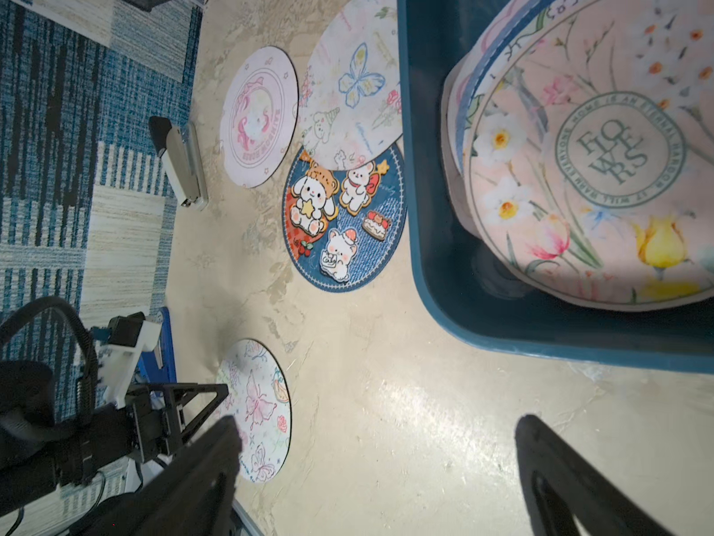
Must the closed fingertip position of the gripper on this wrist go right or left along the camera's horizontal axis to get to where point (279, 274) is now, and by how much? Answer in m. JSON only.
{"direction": "left", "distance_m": 0.109}

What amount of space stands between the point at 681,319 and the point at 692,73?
0.119 meters

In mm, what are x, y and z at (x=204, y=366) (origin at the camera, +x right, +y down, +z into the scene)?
(-252, 153, 521)

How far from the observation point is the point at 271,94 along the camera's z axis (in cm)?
41.6

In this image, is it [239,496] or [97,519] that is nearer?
[97,519]

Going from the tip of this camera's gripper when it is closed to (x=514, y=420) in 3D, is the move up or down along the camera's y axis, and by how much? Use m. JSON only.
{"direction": "down", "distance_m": 0.061}

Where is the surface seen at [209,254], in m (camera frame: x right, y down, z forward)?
(-0.241, -0.020, 0.515)

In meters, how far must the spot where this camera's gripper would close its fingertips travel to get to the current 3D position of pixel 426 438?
0.210

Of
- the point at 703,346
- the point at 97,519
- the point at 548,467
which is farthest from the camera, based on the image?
the point at 97,519

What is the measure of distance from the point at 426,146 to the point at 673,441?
23.5 cm

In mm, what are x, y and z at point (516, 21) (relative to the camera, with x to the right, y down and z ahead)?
(113, -162, 203)

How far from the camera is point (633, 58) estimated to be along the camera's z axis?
0.152 metres

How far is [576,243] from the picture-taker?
175 millimetres

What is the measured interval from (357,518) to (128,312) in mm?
601

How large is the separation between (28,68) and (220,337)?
463mm

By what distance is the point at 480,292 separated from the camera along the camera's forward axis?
22.1 cm

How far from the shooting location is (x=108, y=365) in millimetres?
349

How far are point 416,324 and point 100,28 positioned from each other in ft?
2.200

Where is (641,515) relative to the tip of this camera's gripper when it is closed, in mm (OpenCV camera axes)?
(49, -4, -39)

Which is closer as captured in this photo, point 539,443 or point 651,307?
point 539,443

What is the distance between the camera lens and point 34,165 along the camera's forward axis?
19.94 inches

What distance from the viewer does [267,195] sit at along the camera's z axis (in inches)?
16.71

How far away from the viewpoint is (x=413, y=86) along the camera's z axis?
205 millimetres

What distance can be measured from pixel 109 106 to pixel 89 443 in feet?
1.667

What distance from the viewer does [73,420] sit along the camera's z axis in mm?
317

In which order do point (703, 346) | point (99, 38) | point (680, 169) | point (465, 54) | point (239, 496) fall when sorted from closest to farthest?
point (703, 346) → point (680, 169) → point (465, 54) → point (239, 496) → point (99, 38)

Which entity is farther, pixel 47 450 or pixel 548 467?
pixel 47 450
